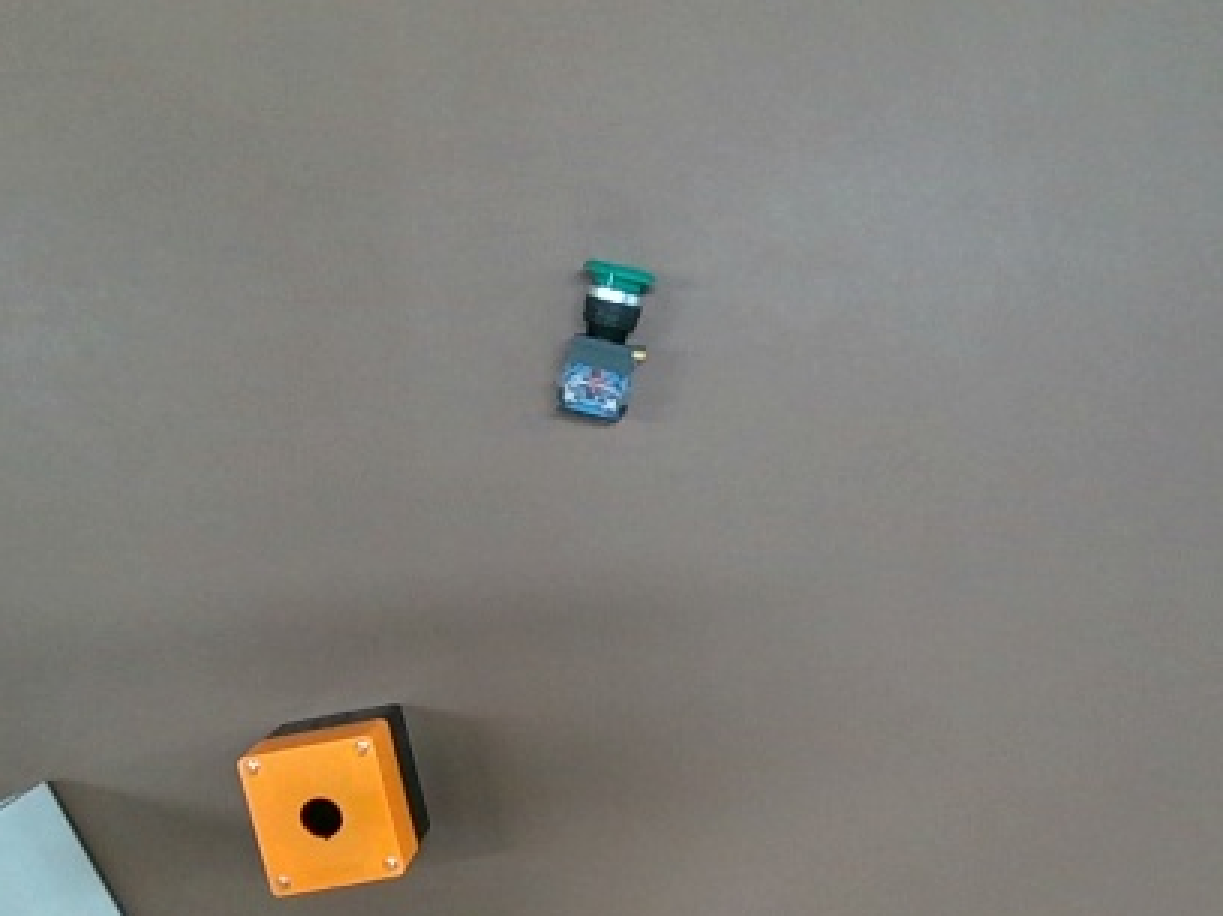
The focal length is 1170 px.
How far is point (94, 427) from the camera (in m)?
0.631
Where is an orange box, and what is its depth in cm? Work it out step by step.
Location: (332, 791)
Opposite edges: (252, 821), (419, 784)
Span in the image = sqrt((419 - 252)**2 + (821 - 784)**2) = 171 px
Physical span ~ 8.8 cm
Depth = focal length * physical span / span in the image = 1170 * 8.8 / 171 = 60.2 cm
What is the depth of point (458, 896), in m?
0.673
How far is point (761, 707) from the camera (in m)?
0.650
